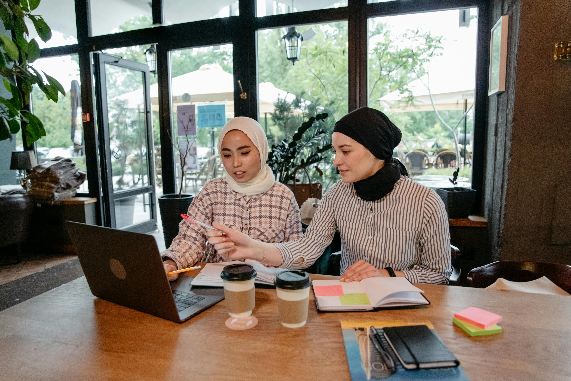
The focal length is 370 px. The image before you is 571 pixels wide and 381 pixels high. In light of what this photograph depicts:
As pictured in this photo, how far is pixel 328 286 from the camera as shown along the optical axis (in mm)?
1170

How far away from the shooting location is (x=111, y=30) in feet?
13.9

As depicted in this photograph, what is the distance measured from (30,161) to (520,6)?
4.84m

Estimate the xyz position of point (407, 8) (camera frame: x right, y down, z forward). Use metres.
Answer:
(1.02, -1.53, 3.13)

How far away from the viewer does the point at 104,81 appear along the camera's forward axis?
4316mm

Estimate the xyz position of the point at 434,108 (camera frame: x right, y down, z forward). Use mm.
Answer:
(1301, -713, 3271)

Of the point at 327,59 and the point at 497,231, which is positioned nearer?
the point at 497,231

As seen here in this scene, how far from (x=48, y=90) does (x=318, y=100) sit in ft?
7.21

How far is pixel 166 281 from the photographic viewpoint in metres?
0.90

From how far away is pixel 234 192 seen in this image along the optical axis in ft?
5.98

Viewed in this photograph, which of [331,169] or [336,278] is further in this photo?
[331,169]

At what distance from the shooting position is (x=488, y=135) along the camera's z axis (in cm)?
300

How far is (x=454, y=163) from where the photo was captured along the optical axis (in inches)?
128

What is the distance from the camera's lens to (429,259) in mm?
1457

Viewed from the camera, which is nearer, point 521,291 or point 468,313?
point 468,313

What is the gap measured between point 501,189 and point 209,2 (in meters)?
3.17

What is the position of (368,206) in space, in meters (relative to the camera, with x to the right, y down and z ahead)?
(0.35, 0.07, 1.57)

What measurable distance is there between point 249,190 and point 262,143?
0.24 m

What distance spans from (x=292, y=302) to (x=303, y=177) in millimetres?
2862

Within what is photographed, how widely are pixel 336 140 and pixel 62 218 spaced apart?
3.94 meters

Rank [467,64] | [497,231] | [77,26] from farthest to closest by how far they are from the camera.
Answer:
[77,26] > [467,64] > [497,231]

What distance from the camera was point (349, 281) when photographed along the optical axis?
1.22 metres

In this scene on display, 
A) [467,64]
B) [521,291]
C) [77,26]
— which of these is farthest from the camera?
[77,26]
